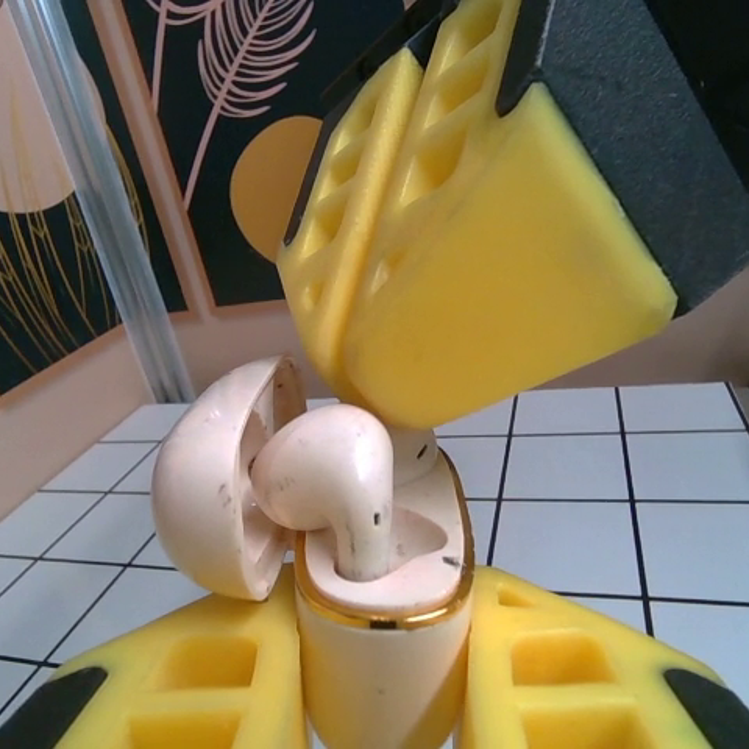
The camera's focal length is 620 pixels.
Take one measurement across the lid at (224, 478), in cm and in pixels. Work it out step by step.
Actual size ≈ 3.0 cm
Edge pixels: (213, 592), (236, 369)
Apparent size = √((236 − 213)² + (592 − 369)²) = 224 px
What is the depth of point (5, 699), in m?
0.41
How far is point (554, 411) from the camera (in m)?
0.61
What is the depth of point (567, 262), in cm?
6.9
